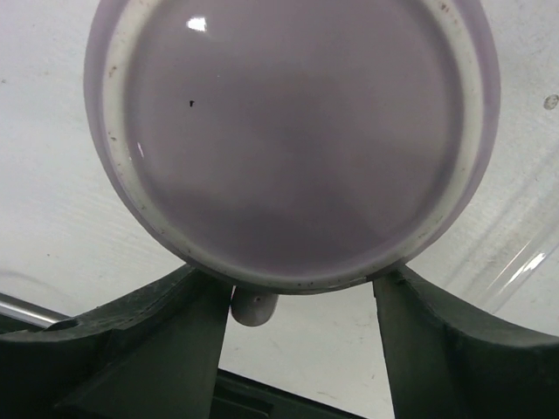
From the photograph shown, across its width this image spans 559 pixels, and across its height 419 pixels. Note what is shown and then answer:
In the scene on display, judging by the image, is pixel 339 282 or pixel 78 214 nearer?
pixel 339 282

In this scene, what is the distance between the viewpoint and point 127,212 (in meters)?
0.206

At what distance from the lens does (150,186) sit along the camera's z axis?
100 mm

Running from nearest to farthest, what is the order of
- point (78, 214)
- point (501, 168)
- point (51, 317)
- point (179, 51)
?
point (179, 51) → point (501, 168) → point (78, 214) → point (51, 317)

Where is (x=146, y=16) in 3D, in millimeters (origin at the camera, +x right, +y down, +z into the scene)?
(-30, -44, 89)

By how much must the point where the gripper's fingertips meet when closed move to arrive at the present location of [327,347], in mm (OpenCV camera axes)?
(23, 72, 95)

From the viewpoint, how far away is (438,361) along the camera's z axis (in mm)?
67

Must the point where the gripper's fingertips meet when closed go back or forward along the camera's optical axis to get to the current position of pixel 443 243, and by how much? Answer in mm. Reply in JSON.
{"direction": "forward", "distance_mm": 51}

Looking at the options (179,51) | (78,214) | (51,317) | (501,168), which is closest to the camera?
(179,51)

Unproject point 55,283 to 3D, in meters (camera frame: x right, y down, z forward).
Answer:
(-0.131, 0.044, 0.233)

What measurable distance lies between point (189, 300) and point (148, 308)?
0.050ft

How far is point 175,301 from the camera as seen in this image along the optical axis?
9.3 centimetres

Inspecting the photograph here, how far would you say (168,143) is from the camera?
9.8 centimetres

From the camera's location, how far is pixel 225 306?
0.137 meters

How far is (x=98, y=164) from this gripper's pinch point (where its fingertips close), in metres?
0.115

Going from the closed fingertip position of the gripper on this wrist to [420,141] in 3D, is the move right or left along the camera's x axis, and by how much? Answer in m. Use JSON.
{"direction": "right", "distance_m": 0.028}

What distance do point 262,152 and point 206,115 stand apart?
1.6cm

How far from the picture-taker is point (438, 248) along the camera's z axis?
0.202 m

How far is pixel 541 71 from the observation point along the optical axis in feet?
0.511

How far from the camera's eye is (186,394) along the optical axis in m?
0.100

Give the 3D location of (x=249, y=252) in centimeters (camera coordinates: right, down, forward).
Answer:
(-0.8, 1.2, 10.5)

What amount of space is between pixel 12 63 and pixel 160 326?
0.511ft

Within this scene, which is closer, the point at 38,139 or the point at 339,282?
the point at 339,282

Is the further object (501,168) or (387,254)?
(501,168)

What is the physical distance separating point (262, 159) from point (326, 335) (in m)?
0.172
